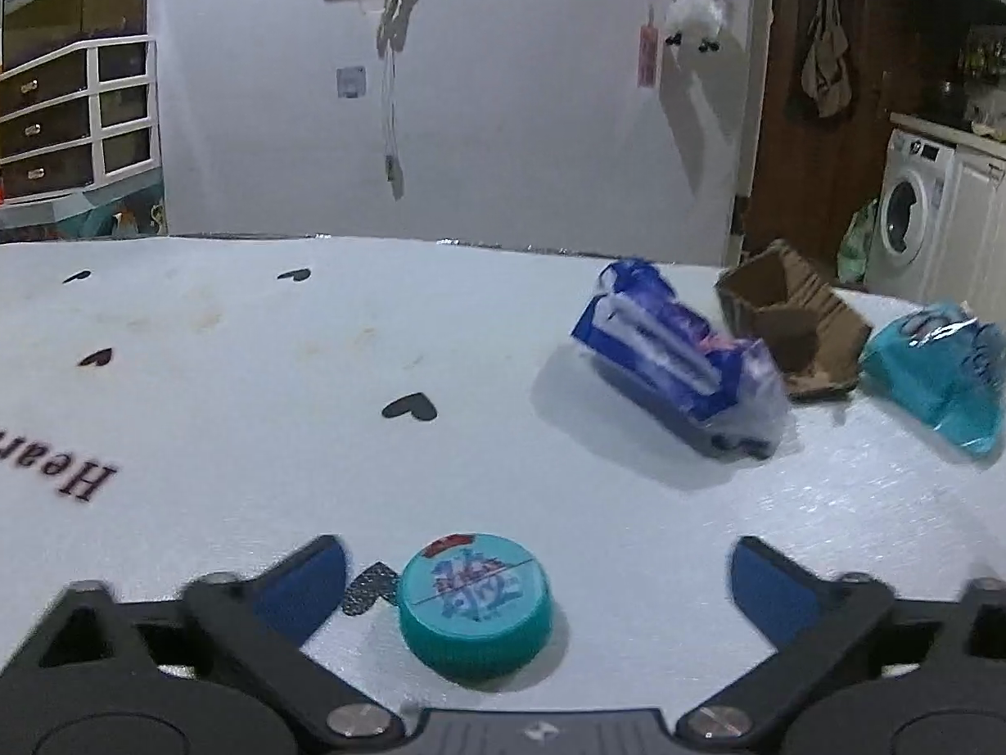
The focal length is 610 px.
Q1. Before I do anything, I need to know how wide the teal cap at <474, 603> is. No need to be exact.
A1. Maybe 2 inches.

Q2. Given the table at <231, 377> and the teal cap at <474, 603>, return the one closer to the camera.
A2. The teal cap is closer.

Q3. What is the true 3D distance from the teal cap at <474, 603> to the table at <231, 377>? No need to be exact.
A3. Roughly 9 inches.

